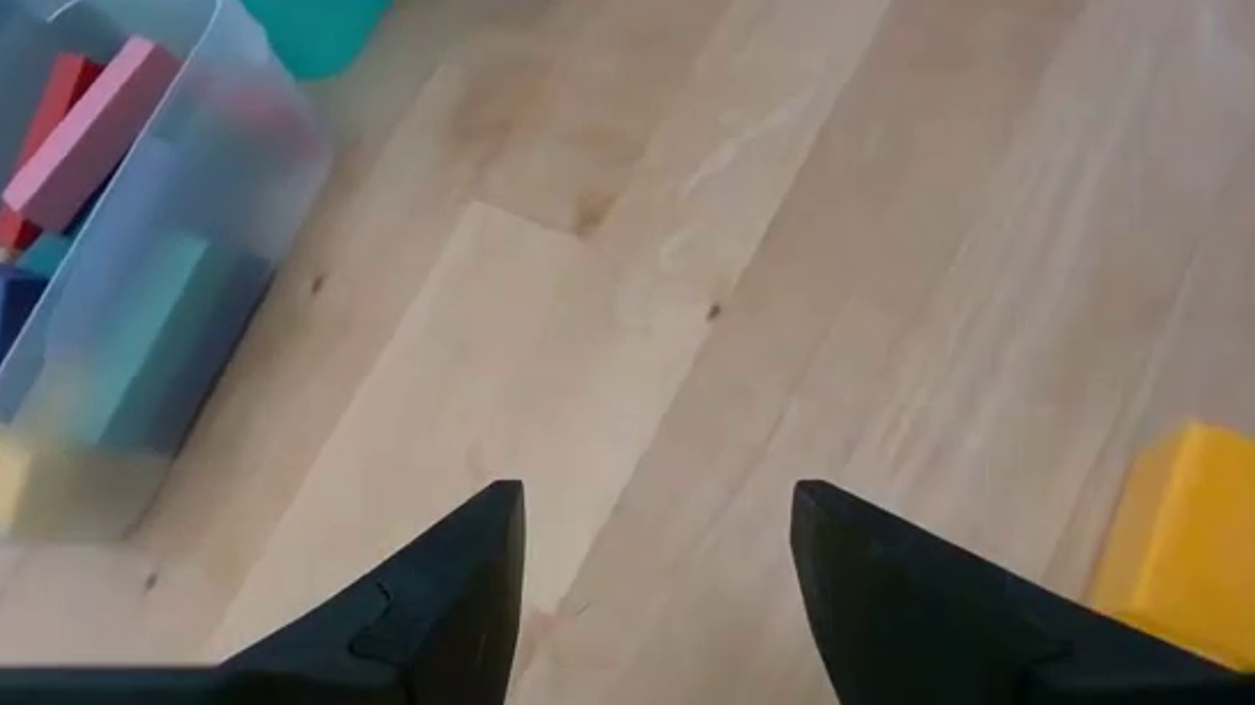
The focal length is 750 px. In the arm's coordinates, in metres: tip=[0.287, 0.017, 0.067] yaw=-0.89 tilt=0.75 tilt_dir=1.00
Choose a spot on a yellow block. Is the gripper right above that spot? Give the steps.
Yellow block: at (1198, 545)
Spot straight below the gripper: (717, 579)
Error right in the image ≈ 0.087 m
Error up in the image ≈ 0.000 m
Image right, in the arm's axes = (cos(yaw), sin(yaw)) = (cos(-0.89), sin(-0.89)) = (0.629, -0.777)
Image up, in the arm's axes = (-sin(yaw), cos(yaw)) = (0.777, 0.629)
Move = error right × image right + error up × image up = 0.087 × (0.629, -0.777) + 0.000 × (0.777, 0.629) = (0.055, -0.068) m
Target = tip + move = (0.287, 0.017) + (0.055, -0.068) = (0.342, -0.051) m
Length of the move = √(0.055² + (-0.068)²) = 0.087 m
Lined up (within 0.02 m)? 0.087 ≥ 0.02, so no
